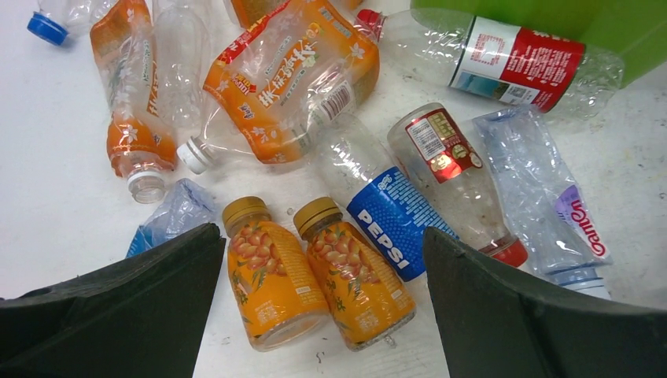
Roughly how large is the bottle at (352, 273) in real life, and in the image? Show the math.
Real size ≈ 11.6 cm
Endpoints: (312, 201), (386, 335)
Apparent size = √((386 - 312)² + (335 - 201)²) = 153 px
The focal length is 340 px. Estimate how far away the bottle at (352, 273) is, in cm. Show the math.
Depth = focal length · real size / apparent size = 340 · 11.6 / 153 = 25.8 cm
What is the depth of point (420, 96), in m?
0.343
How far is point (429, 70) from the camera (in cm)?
32.7
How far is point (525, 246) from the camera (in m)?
0.288
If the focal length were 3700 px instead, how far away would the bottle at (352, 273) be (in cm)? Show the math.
Depth = focal length · real size / apparent size = 3700 · 11.6 / 153 = 280.5 cm
